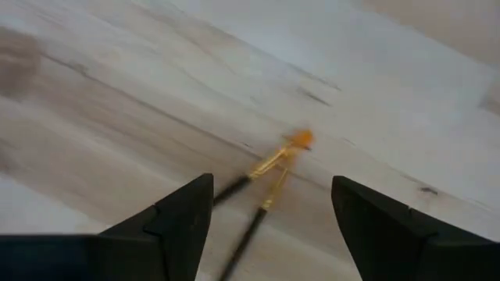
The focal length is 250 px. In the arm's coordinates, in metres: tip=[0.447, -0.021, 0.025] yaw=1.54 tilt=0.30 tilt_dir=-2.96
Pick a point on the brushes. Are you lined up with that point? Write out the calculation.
Brushes: at (269, 200)
Spot straight below the gripper: (272, 171)
Error right in the image ≈ -0.002 m
Error up in the image ≈ -0.017 m
Image right, in the arm's axes = (cos(yaw), sin(yaw)) = (cos(1.54), sin(1.54)) = (0.031, 1.000)
Image up, in the arm's axes = (-sin(yaw), cos(yaw)) = (-1.000, 0.031)
Move = error right * image right + error up * image up = -0.002 * (0.031, 1.000) + (-0.017) * (-1.000, 0.031) = (0.017, -0.003) m
New position = tip + move = (0.447, -0.021) + (0.017, -0.003) = (0.464, -0.024) m
Length of the move = sqrt(0.017^2 + (-0.003)^2) = 0.017 m
Lined up (within 0.02 m)? 0.017 < 0.02, so yes
